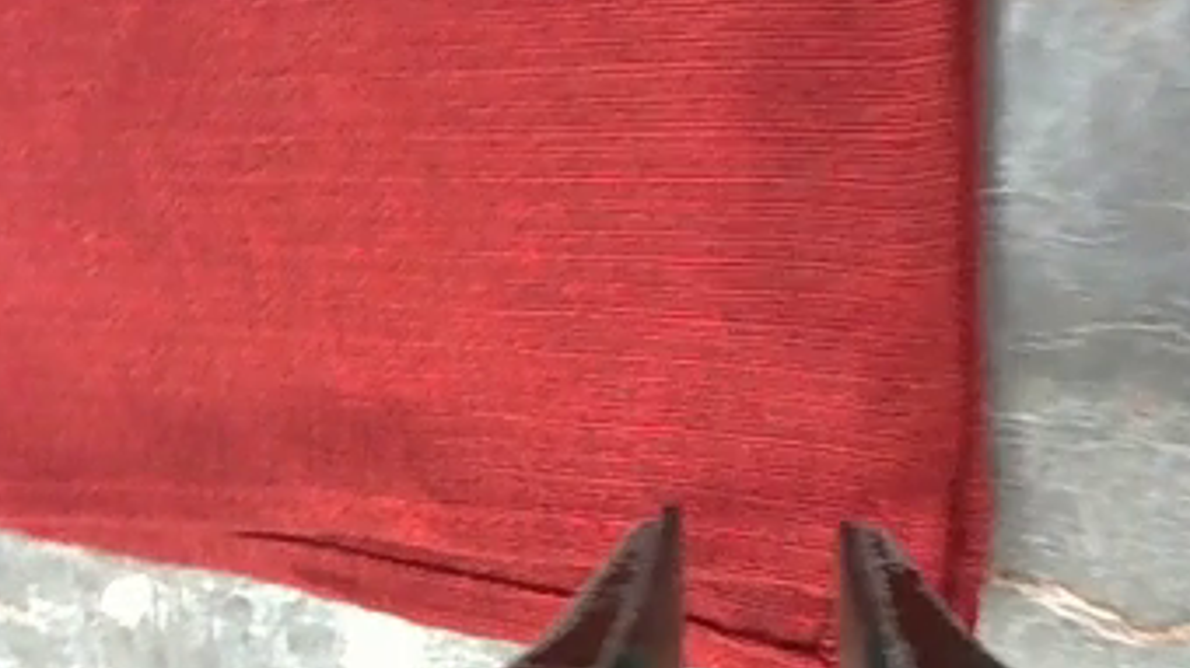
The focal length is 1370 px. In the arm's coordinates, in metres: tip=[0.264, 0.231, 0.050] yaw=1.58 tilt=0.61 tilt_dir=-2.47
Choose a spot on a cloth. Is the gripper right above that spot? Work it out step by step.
Cloth: at (320, 96)
Spot straight below the gripper: (868, 428)
Error right in the image ≈ -0.082 m
Error up in the image ≈ 0.038 m
Image right, in the arm's axes = (cos(yaw), sin(yaw)) = (cos(1.58), sin(1.58)) = (-0.009, 1.000)
Image up, in the arm's axes = (-sin(yaw), cos(yaw)) = (-1.000, -0.009)
Move = error right × image right + error up × image up = -0.082 × (-0.009, 1.000) + 0.038 × (-1.000, -0.009) = (-0.037, -0.082) m
New position = tip + move = (0.264, 0.231) + (-0.037, -0.082) = (0.227, 0.149) m
Length of the move = √((-0.037)² + (-0.082)²) = 0.090 m
Lined up (within 0.02 m)? 0.090 ≥ 0.02, so no
